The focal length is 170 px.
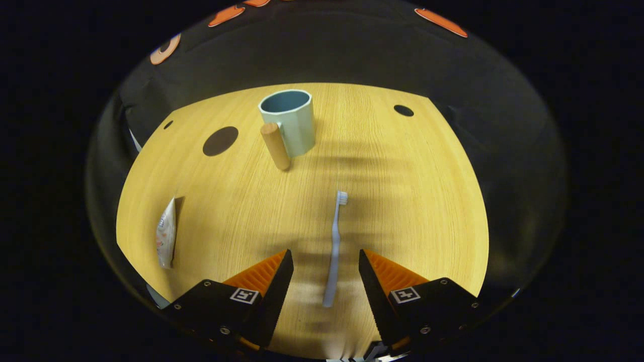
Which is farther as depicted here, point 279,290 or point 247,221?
point 247,221

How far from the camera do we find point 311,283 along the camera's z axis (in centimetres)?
16.9

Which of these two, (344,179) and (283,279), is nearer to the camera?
(283,279)

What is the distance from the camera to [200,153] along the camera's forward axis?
11.23 inches

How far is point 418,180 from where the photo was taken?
235 mm

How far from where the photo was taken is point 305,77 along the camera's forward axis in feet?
1.21

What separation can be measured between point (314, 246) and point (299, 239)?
0.02 m

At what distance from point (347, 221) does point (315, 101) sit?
0.32 metres

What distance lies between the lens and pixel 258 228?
20.7 centimetres

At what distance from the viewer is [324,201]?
225 mm

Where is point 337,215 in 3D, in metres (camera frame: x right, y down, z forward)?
(0.020, 0.047, 0.214)

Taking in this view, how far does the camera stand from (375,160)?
10.12 inches

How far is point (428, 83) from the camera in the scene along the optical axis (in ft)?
1.00

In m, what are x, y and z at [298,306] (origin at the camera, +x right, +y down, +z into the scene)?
(-0.033, 0.180, 0.152)

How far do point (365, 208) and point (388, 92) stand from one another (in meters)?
0.40

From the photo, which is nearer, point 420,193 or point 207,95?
point 420,193

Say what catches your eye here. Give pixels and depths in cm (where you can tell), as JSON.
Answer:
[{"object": "coaster", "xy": [221, 141], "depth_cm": 29.7}, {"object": "toothpaste tube", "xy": [166, 234]}, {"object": "toothbrush", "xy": [335, 248], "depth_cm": 19.0}, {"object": "cup", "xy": [288, 120], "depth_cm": 19.4}]

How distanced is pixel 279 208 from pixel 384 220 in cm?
14.9
